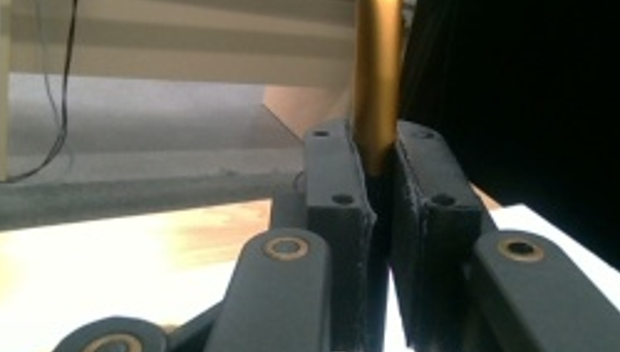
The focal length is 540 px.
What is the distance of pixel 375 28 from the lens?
9.6 centimetres

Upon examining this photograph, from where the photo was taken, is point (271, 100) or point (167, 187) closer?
point (167, 187)

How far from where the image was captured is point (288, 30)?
1754 millimetres

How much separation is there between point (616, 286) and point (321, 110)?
1.53 meters

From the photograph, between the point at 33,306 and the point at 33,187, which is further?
the point at 33,187

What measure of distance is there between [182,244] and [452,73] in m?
1.25

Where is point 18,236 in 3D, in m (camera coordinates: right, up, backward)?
(-0.231, -0.048, -0.429)

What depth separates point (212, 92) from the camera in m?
2.48

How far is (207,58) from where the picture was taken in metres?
1.67

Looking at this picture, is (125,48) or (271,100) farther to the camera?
(271,100)

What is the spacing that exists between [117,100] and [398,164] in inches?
88.51

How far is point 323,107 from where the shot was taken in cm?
202.6

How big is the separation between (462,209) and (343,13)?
182.4 cm

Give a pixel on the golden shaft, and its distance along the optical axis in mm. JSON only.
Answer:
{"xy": [380, 23], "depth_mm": 95}

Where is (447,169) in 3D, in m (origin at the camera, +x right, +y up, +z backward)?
(0.023, 0.001, -0.090)

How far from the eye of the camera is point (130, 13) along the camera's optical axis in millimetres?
1471

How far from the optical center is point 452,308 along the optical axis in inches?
3.29

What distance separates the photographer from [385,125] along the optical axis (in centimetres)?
10.0
